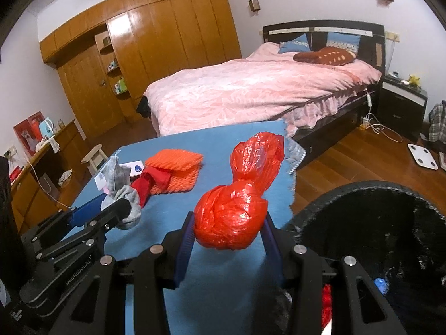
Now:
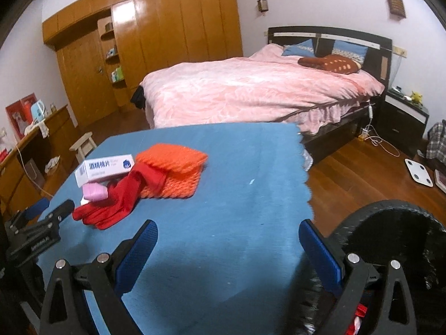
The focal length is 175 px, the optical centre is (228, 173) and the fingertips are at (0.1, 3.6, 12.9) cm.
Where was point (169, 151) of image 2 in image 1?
[172, 155]
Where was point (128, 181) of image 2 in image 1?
[140, 181]
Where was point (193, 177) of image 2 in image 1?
[192, 174]
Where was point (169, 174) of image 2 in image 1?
[173, 173]
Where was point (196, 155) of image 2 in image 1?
[193, 156]
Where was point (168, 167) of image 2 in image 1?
[171, 168]
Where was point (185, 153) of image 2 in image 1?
[184, 155]
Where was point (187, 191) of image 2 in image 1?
[187, 185]
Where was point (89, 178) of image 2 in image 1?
[108, 182]
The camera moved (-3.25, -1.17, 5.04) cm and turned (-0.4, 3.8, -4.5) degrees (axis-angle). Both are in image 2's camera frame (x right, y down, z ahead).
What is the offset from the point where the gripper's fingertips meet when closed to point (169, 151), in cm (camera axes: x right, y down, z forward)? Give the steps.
Same point in image 1: (172, 155)
Lens distortion: small
With the camera's turn undone = (172, 155) rotated by (0.4, -3.8, 4.5) degrees = (161, 148)
Shift in x = 161 - 169 = -8 px, too small to triangulate
Depth by eye ≈ 27.3 cm
Right of the camera ≈ -9.7 cm
Down from the camera ≈ -3.6 cm
From the fingertips = (right, down, depth) - fingertips = (-9.7, -3.6, 27.3) - (0.1, 3.6, 12.9) = (-9.8, -7.2, 14.4) cm
If I closed now, would that point be between the fingertips? no
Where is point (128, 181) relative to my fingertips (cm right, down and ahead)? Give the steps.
Same point in image 1: (140, 181)
Lens distortion: too large to triangulate
Depth by eye ≈ 23.5 cm
Right of the camera ≈ -15.3 cm
Down from the camera ≈ 1.1 cm
From the fingertips = (right, down, depth) - fingertips = (-15.3, 1.1, 23.5) - (0.1, 3.6, 12.9) = (-15.4, -2.5, 10.6) cm
If I closed now, would that point be between the fingertips? no
